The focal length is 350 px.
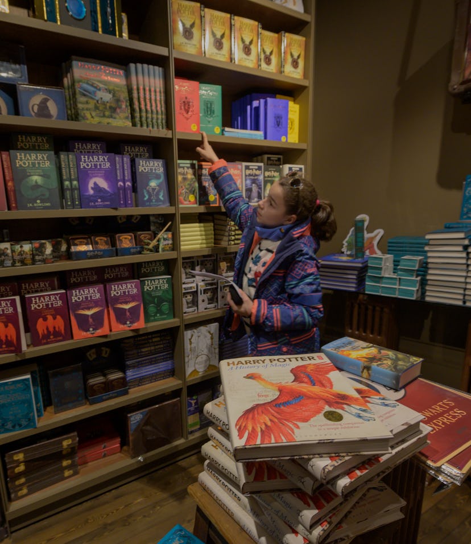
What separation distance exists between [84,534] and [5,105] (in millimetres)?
2058

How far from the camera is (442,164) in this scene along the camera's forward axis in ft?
8.00

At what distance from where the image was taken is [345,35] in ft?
9.39

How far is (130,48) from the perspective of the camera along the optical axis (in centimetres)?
172

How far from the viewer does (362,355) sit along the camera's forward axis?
1285mm

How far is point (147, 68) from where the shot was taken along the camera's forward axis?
1812mm

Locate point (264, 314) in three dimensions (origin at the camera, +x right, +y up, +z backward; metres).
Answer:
(0.13, -0.19, -1.57)

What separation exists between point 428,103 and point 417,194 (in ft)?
2.04

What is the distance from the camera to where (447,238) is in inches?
83.7

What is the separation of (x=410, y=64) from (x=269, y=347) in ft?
7.53

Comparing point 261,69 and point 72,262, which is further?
point 261,69

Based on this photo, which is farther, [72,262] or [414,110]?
[414,110]

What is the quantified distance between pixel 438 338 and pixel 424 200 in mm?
1026

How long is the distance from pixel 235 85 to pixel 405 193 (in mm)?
1471

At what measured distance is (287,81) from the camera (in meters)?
2.26

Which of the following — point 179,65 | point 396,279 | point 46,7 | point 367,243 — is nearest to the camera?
point 46,7

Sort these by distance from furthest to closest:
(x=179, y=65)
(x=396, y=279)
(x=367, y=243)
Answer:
(x=367, y=243), (x=396, y=279), (x=179, y=65)

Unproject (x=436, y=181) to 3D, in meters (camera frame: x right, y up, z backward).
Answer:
(1.42, 0.64, -2.49)

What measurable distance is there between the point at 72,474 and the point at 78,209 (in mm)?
1434

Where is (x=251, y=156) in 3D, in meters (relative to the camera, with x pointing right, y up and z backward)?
(0.12, 0.87, -2.64)

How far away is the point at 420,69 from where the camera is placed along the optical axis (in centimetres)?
247

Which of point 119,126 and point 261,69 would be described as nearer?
point 119,126

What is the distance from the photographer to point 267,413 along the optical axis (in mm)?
765
